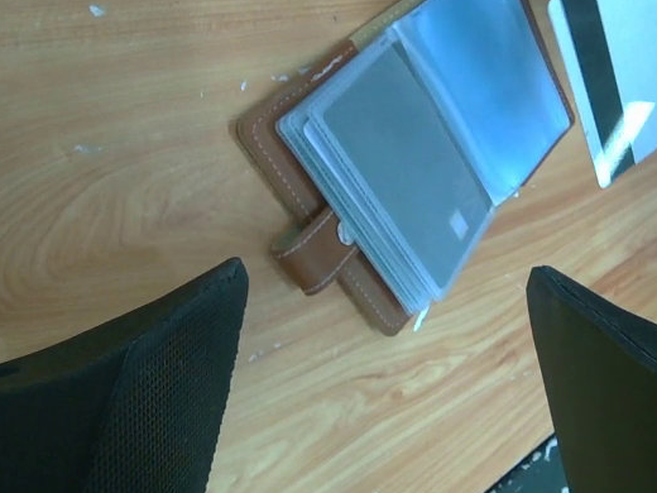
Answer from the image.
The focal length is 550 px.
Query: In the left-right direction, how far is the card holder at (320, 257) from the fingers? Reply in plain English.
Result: 1.0 in to the left or so.
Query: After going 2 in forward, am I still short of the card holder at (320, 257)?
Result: No.
